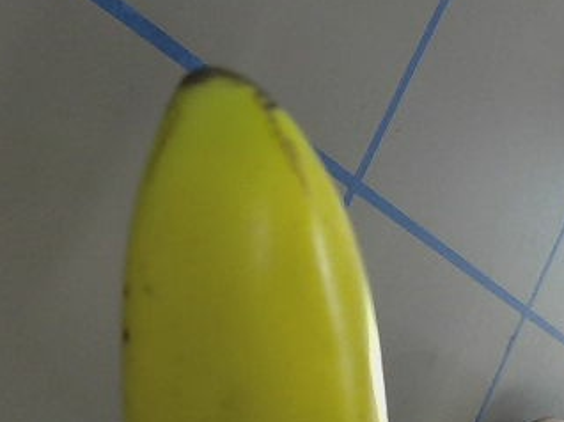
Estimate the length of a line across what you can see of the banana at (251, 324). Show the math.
Actual span ≈ 4.8 cm
Opposite edges: (124, 333), (373, 316)
Apparent span = √((373 − 124)² + (333 − 316)²) = 250 px
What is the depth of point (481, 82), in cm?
71.4
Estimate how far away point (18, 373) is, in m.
0.47
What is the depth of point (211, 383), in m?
0.14
